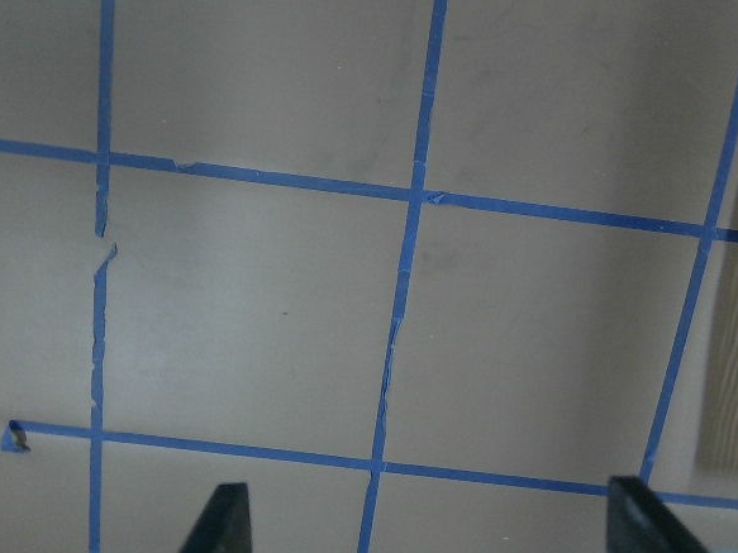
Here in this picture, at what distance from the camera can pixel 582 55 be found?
439 millimetres

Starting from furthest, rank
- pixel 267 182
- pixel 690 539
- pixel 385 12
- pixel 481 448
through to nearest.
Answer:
1. pixel 481 448
2. pixel 267 182
3. pixel 385 12
4. pixel 690 539

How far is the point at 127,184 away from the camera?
467 mm

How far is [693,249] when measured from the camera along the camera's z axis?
0.47 m

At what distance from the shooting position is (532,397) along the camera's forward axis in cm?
50.2

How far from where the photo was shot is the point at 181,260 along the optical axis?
0.48 meters

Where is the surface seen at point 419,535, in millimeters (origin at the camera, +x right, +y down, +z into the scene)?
(46, 237, 535)

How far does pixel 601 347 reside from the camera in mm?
491

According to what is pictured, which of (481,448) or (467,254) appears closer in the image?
(467,254)

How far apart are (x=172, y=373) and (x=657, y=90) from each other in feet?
1.48

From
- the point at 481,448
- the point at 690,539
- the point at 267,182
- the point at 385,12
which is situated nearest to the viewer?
the point at 690,539

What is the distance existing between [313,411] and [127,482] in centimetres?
18.1

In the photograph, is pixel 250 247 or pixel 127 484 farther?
pixel 127 484

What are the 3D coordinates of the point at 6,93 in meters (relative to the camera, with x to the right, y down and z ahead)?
(-0.276, -0.140, 0.453)

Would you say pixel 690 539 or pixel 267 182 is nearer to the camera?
pixel 690 539

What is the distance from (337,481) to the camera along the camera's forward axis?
1.718 feet

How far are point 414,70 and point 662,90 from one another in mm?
189

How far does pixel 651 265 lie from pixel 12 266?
520mm

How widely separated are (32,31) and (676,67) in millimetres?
483

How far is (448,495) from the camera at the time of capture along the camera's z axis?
52.5 centimetres

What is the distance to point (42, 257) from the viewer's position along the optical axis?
0.48m

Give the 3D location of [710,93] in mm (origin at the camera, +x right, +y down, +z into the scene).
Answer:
(260, -140, 443)

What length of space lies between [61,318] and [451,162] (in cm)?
34.4
